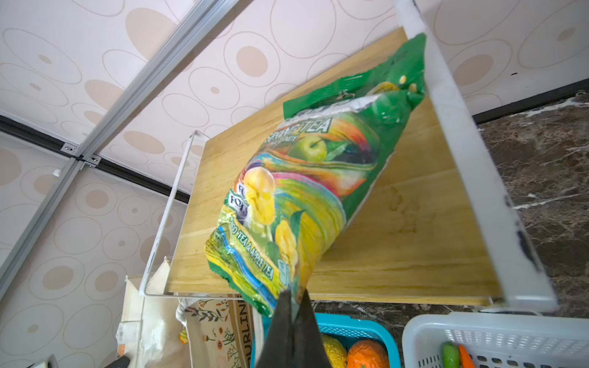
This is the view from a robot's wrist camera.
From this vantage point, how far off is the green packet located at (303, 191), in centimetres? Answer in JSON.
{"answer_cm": 9.1}
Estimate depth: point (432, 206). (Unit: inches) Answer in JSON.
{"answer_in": 4.5}
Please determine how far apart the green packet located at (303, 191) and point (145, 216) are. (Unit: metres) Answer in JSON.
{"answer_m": 0.909}
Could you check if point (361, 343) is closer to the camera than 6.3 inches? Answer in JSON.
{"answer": false}
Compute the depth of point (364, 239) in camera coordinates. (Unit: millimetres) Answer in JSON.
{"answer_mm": 127}
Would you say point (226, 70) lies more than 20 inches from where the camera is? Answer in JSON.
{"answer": false}
